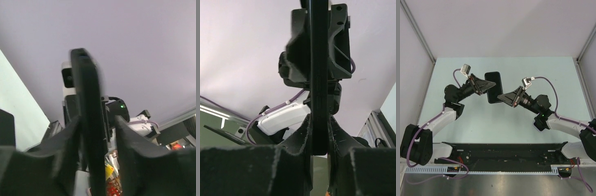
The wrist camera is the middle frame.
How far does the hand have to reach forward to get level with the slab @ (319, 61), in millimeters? 8 millimeters.
